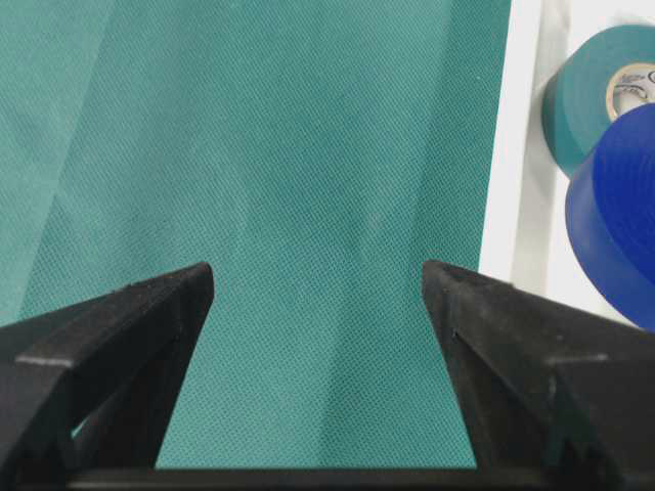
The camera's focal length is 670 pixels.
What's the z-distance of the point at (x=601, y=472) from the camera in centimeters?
7.8

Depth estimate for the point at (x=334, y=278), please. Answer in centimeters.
24.0

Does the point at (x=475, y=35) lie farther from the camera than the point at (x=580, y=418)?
Yes.

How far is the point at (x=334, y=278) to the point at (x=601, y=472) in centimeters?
16.6

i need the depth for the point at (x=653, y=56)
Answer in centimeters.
25.6

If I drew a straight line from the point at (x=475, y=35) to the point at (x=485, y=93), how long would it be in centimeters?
2.6

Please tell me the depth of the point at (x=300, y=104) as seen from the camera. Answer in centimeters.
25.3

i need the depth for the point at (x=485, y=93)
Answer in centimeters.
26.5

